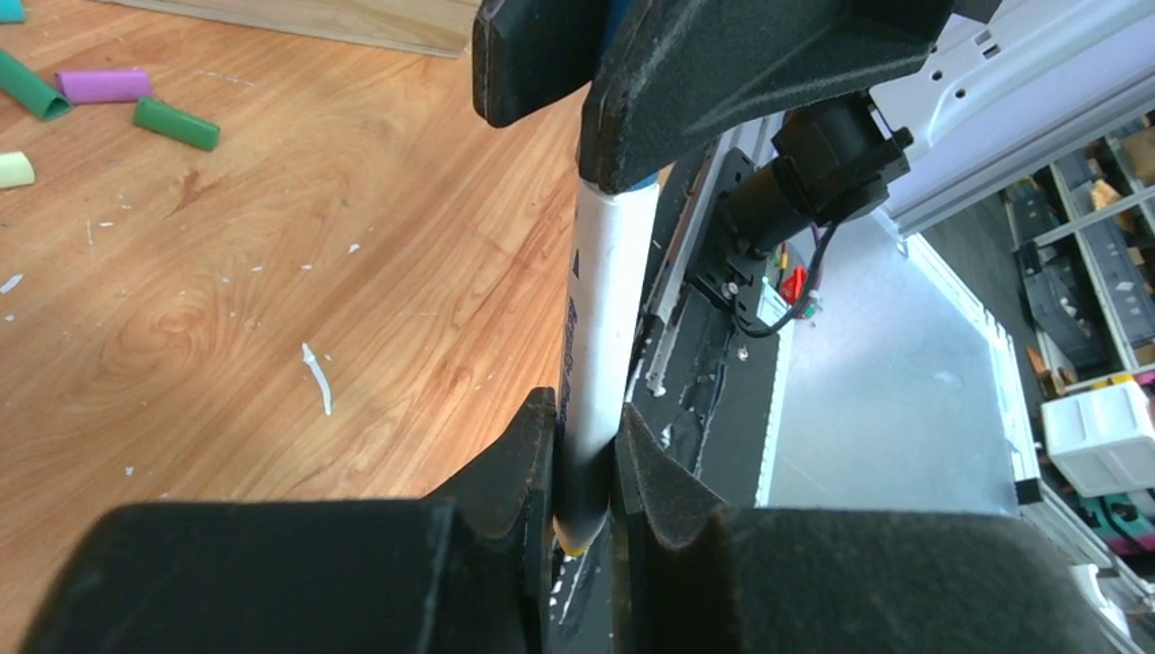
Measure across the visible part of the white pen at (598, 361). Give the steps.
Real size ≈ 1.2 cm
Opposite edges: (564, 356), (628, 366)
Size in pixels = √((628 - 564)² + (366 - 356)²) = 65 px
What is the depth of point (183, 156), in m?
0.258
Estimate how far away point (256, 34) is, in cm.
30.6
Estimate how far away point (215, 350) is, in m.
0.235
